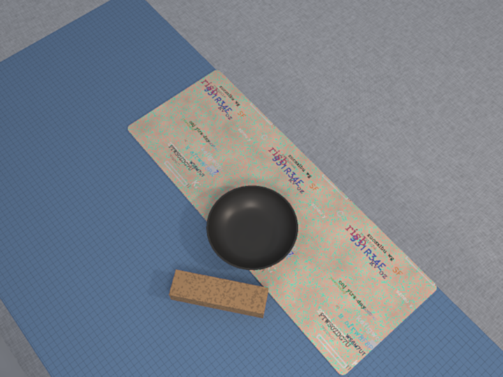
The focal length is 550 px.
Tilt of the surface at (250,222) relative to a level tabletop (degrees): 0°
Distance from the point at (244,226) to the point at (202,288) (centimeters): 12 centimeters
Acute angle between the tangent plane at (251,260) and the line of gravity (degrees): 58°
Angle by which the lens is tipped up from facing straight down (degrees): 27°
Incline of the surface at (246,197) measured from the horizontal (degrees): 46°
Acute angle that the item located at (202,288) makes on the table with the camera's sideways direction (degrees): 12°
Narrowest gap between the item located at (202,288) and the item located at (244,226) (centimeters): 2 centimeters
